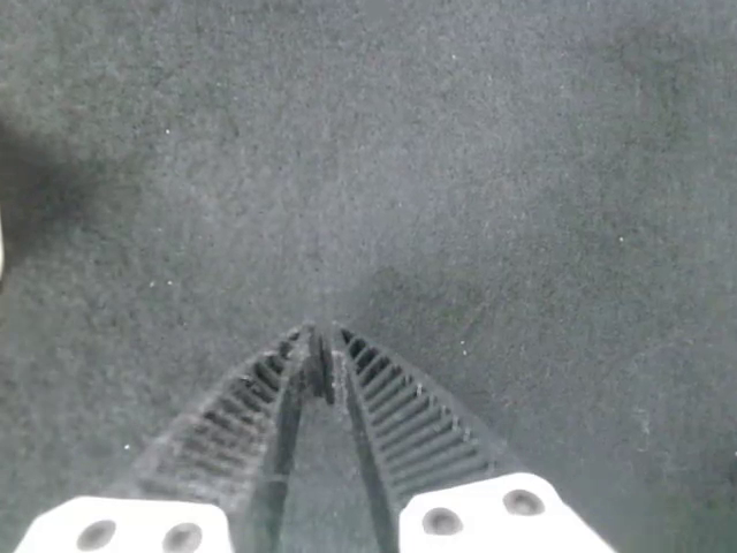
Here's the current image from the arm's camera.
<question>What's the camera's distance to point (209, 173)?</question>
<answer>I'd estimate 149 millimetres.</answer>
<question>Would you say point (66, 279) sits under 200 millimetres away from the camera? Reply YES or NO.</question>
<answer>YES</answer>
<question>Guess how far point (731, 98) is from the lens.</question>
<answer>Approximately 159 millimetres.</answer>
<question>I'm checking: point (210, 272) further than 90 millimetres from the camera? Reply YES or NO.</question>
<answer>YES</answer>
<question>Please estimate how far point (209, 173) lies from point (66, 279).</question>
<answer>49 millimetres</answer>
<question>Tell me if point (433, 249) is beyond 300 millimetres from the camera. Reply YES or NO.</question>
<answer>NO</answer>
